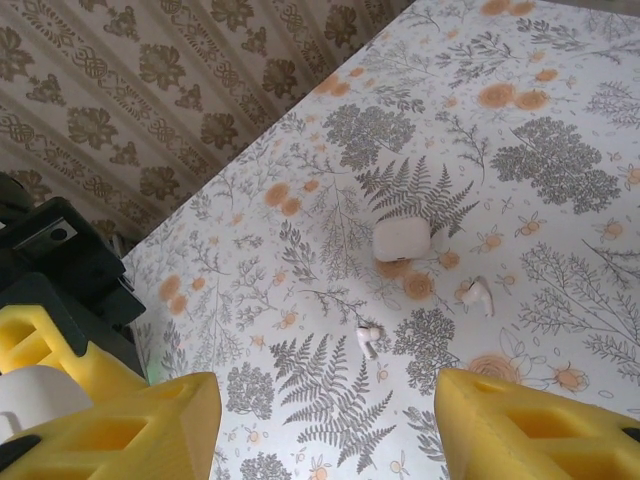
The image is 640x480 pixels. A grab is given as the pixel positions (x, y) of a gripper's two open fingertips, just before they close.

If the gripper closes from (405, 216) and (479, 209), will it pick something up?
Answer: No

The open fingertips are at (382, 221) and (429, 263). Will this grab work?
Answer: Yes

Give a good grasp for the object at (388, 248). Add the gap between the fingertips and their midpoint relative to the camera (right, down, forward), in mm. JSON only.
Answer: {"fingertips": [[368, 246], [439, 241]], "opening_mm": 77, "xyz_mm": [84, 5, 409]}

